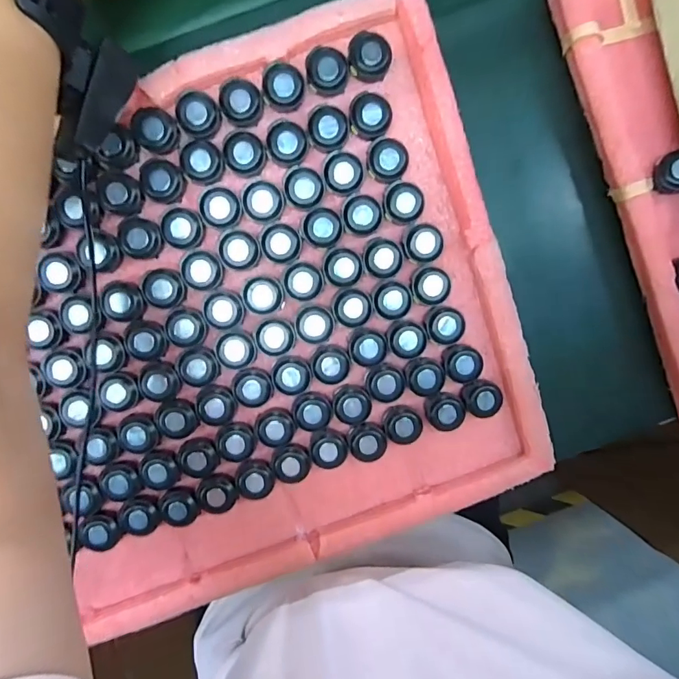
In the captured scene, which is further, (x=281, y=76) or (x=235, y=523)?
(x=235, y=523)

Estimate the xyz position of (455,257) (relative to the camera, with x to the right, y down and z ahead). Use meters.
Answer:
(0.088, -0.062, 0.338)

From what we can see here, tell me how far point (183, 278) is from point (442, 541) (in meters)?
0.337

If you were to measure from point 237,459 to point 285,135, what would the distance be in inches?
9.31

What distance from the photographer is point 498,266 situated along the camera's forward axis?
32.7 centimetres

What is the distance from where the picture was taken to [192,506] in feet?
1.105

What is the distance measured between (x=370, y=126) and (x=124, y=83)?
15.9 centimetres

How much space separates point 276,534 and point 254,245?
0.227 metres

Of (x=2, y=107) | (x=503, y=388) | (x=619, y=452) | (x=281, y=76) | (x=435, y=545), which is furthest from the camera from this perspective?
(x=619, y=452)

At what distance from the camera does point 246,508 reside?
1.153 feet

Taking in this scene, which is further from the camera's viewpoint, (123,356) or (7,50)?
(123,356)

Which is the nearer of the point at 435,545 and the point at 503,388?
the point at 503,388

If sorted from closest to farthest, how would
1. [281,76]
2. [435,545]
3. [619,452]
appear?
1. [281,76]
2. [435,545]
3. [619,452]

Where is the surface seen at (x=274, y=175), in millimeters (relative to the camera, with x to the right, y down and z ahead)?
(-47, -119, 322)

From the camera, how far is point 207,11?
1.081 feet

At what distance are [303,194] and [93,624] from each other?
364mm

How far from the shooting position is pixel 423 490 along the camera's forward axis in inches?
14.04

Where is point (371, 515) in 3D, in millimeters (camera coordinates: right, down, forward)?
(26, 141, 355)

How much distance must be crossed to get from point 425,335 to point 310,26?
0.228 metres

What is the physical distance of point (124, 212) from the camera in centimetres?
31.5

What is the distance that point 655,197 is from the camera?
326 mm

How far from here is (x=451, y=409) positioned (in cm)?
33.9

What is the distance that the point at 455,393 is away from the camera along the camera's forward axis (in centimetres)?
34.8
